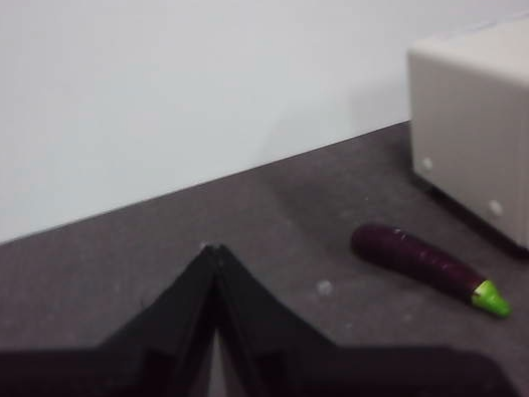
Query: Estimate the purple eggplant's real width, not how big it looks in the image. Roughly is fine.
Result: It measures about 4 cm.
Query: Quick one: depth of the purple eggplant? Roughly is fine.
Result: The purple eggplant sits about 45 cm away.
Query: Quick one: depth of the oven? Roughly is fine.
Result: Roughly 46 cm.
